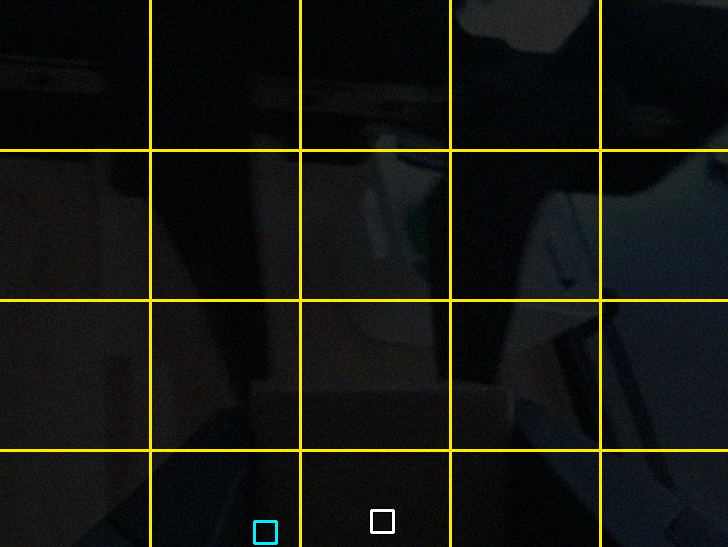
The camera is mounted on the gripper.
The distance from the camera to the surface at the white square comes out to 0.094 meters.
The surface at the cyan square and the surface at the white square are 0.013 meters apart.
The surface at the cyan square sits 0.093 meters from the camera.
